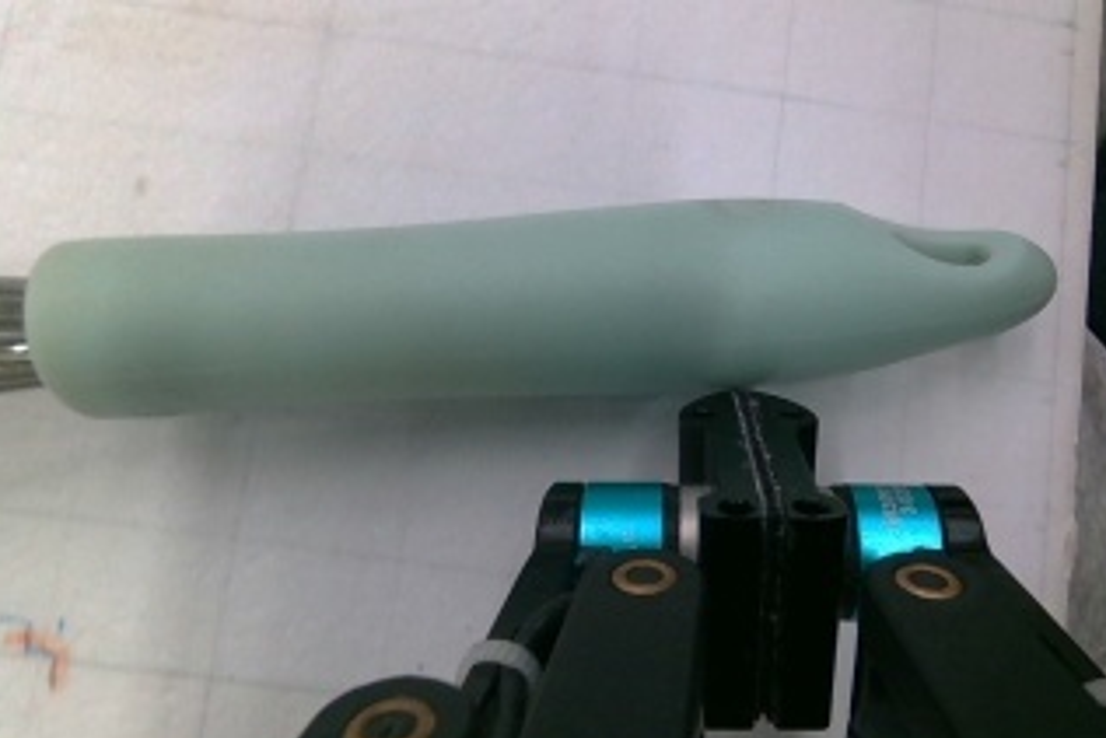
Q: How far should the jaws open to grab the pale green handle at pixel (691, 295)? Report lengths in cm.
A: I'd say 2.3 cm.
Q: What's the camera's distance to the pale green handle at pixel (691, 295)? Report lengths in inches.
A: I'd estimate 3.8 in.
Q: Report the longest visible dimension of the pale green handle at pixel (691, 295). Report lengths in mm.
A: Around 130 mm long.
